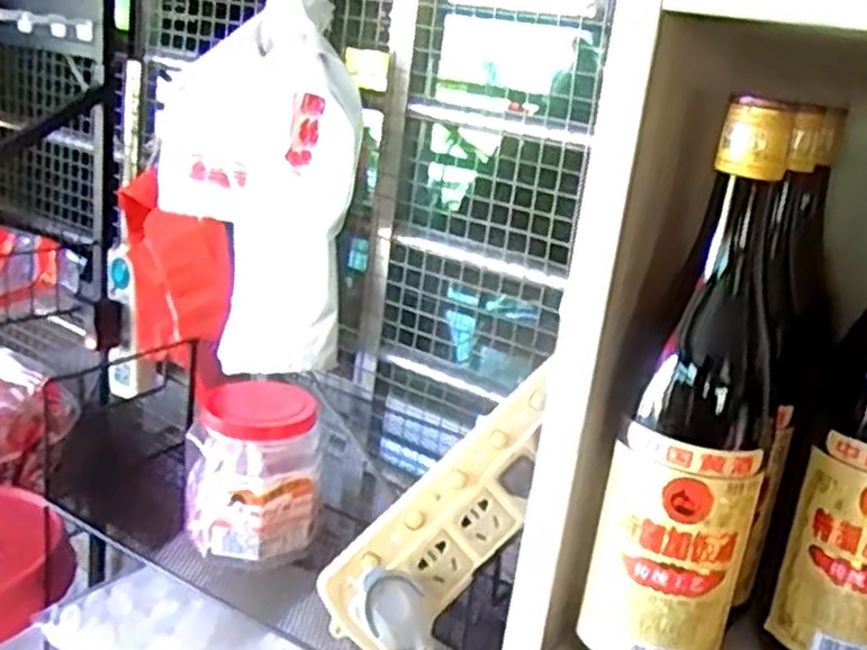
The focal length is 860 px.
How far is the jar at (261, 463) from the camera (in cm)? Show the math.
Edges: (254, 380), (255, 568)
Physical size ~ 15.1 cm
Size in pixels = sqrt((255 - 254)**2 + (568 - 380)**2) = 188 px
Distance = focal length * physical size / size in pixels = 860 * 15.1 / 188 = 69.1 cm
